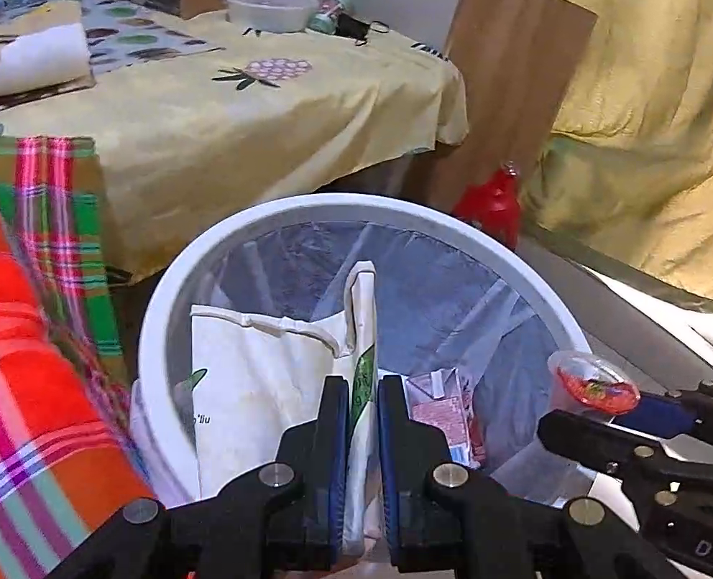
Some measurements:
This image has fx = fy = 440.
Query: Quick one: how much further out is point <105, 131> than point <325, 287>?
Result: 0.112 m
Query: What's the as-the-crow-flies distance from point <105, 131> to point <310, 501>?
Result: 0.513 m
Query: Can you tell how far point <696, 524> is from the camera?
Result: 0.081 m
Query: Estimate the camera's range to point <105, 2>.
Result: 0.893 m
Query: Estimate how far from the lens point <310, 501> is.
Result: 0.077 m
